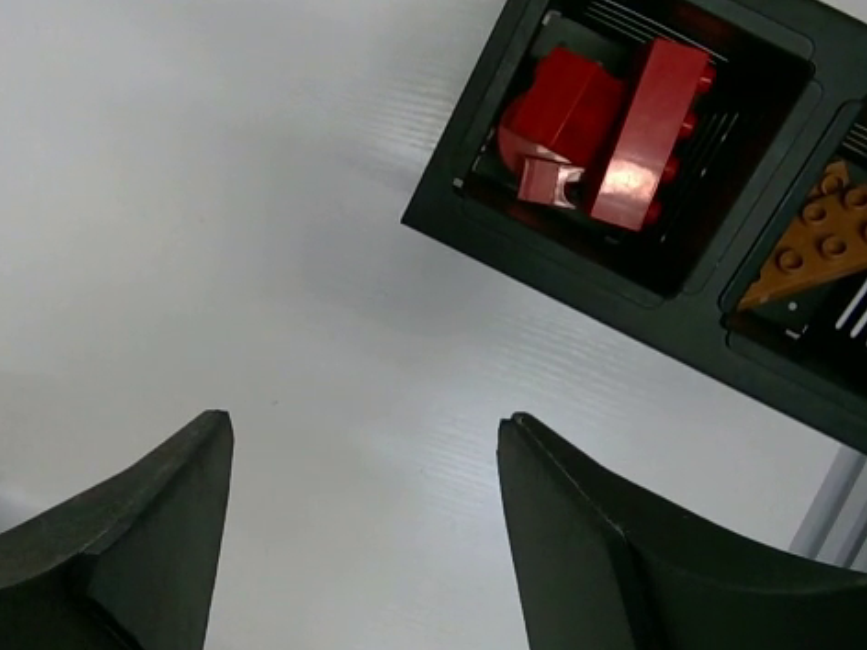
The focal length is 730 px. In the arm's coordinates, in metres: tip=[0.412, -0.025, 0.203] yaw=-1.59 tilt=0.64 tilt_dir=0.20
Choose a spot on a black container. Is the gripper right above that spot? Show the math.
Black container: at (585, 276)
Where the gripper would land: (438, 262)
Error right in the image ≈ 0.055 m
Error up in the image ≈ 0.016 m
Image right, in the arm's axes = (cos(yaw), sin(yaw)) = (cos(-1.59), sin(-1.59)) = (-0.019, -1.000)
Image up, in the arm's axes = (-sin(yaw), cos(yaw)) = (1.000, -0.019)
Move = error right × image right + error up × image up = 0.055 × (-0.019, -1.000) + 0.016 × (1.000, -0.019) = (0.015, -0.055) m
New position = tip + move = (0.412, -0.025) + (0.015, -0.055) = (0.427, -0.080) m
Length of the move = √(0.015² + (-0.055)²) = 0.057 m
Lined up (within 0.02 m)? 0.057 ≥ 0.02, so no
